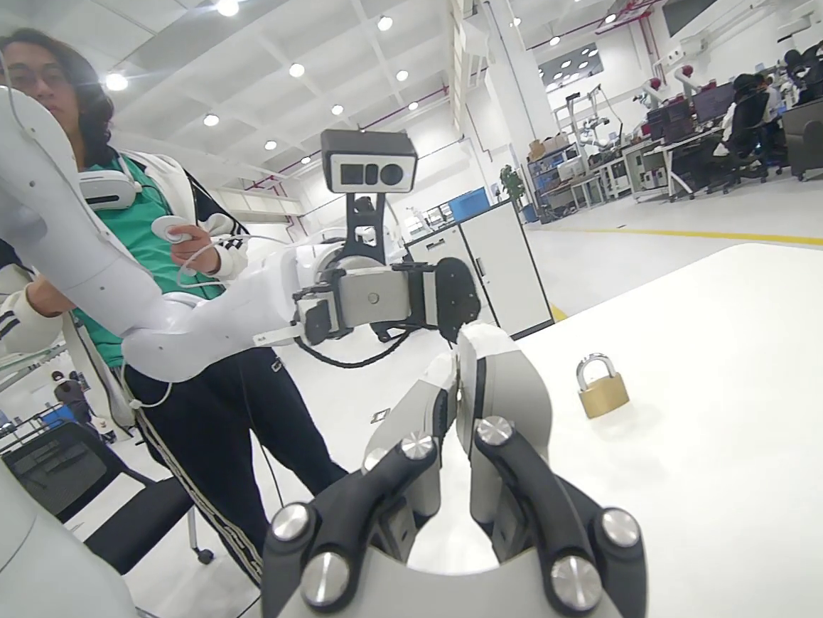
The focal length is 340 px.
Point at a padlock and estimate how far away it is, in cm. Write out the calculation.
Location: (605, 392)
Endpoints: (579, 391), (621, 375)
Size in the image = sqrt((621 - 579)**2 + (391 - 375)**2) = 45 px
Physical size ~ 4.3 cm
Depth = focal length * physical size / size in the image = 340 * 4.3 / 45 = 32.5 cm
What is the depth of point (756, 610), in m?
0.151
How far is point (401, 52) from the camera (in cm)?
485.0
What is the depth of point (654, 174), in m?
4.798
